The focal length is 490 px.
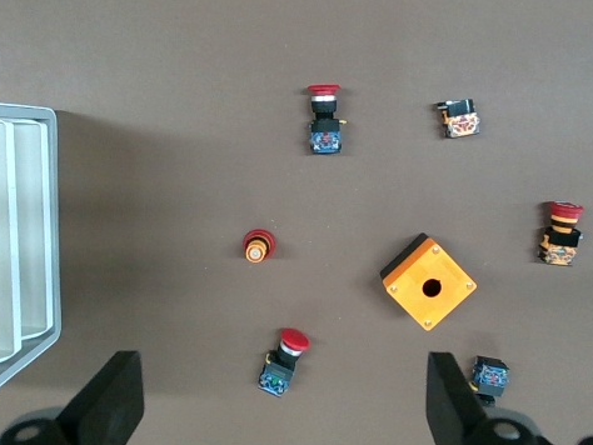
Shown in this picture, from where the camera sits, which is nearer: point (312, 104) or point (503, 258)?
point (312, 104)

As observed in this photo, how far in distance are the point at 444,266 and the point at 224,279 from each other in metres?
0.265

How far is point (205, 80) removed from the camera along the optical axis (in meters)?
0.565

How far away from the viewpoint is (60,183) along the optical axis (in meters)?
0.593

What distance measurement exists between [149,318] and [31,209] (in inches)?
7.35

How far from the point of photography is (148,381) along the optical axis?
2.090ft

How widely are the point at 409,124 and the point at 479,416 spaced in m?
0.489

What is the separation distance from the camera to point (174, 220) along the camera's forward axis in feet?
1.960

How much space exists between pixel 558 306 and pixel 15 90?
0.712m

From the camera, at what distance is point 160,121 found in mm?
576

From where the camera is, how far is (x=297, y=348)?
59.4 cm

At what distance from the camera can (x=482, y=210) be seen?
58.3cm

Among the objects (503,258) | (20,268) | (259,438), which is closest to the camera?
(20,268)

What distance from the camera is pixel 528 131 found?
56.3 cm

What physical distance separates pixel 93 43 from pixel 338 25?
283mm

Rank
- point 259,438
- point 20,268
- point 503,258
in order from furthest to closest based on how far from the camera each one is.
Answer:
point 259,438 > point 503,258 > point 20,268

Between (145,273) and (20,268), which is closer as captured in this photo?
(20,268)

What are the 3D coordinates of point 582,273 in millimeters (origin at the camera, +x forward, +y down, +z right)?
(594, 64, 362)

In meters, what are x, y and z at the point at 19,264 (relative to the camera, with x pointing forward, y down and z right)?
(0.541, 0.045, -0.299)

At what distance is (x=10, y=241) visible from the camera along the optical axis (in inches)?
20.05

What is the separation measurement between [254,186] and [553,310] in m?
0.410

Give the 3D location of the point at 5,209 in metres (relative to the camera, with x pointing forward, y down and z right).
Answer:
(0.502, -0.014, -0.292)

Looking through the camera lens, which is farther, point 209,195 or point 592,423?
point 592,423
